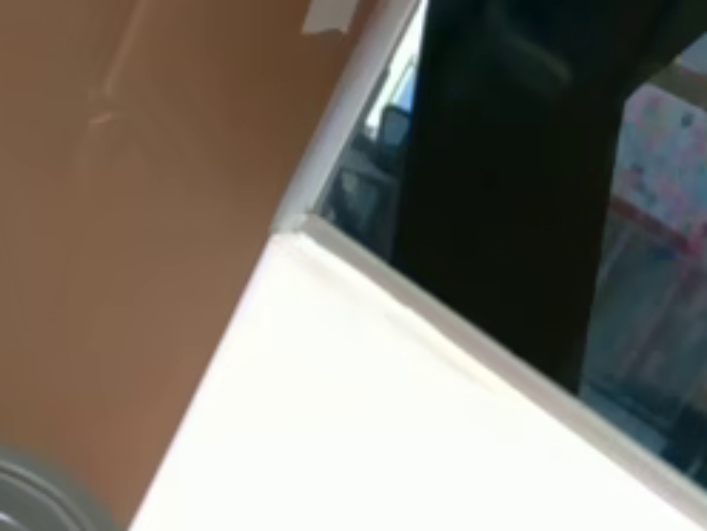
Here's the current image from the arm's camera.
Prompt: Depth reading at point (571, 426)?
Response: 679 millimetres

Prompt: Which one's nearer, point (303, 501) or point (691, 95)?
Response: point (691, 95)

Prompt: Can you tell how far point (545, 249) is from the camera?
Response: 731 millimetres

